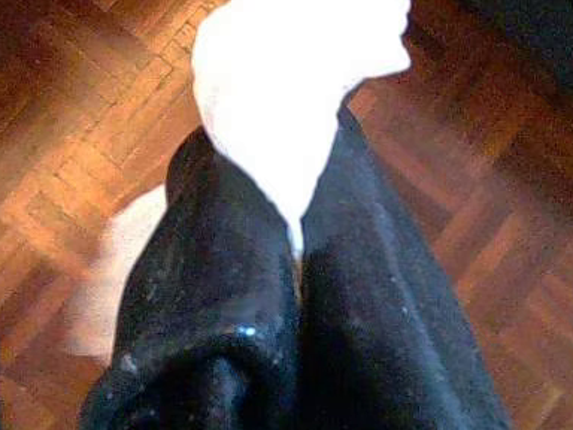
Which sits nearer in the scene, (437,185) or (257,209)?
(257,209)

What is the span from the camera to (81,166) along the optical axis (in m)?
0.65

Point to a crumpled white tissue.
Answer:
(293, 75)

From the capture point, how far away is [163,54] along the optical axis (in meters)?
0.66

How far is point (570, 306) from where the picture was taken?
73.7 centimetres

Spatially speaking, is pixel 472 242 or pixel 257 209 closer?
pixel 257 209

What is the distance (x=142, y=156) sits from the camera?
0.66m

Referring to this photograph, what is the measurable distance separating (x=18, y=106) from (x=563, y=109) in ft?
2.07

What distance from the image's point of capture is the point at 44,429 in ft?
2.16

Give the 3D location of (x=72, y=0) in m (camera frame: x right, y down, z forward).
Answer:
(-0.241, -0.240, 0.639)

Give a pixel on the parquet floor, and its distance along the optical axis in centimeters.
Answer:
[554, 315], 73.4 centimeters

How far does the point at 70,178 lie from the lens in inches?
25.49

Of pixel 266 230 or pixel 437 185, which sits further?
pixel 437 185

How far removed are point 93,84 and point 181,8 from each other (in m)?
0.13

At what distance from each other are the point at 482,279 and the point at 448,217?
85 millimetres

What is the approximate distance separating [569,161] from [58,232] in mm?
597

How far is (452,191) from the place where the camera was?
2.326ft

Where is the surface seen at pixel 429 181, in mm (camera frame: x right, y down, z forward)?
(164, -40, 705)

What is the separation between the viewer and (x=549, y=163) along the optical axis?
2.356ft
